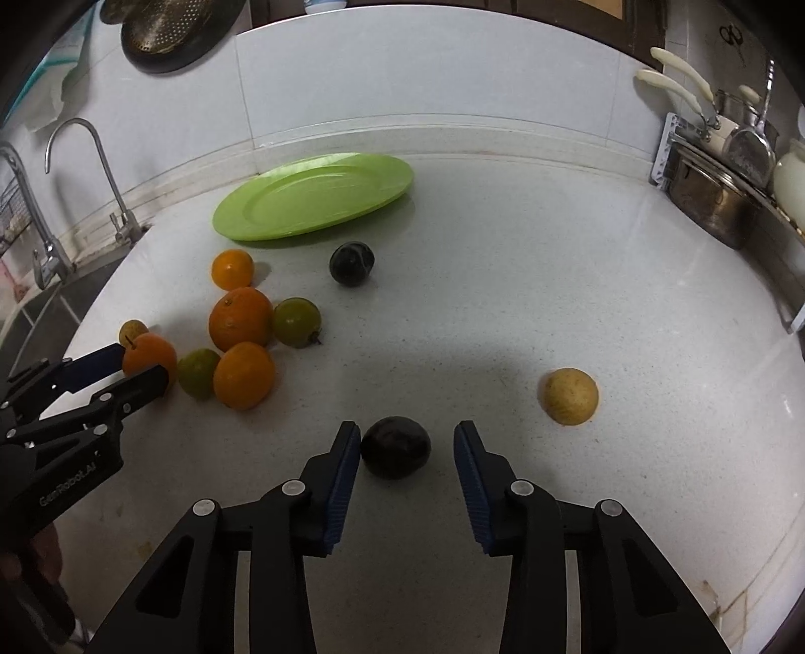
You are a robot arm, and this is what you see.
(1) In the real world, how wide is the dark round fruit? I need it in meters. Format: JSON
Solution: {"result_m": 0.028}
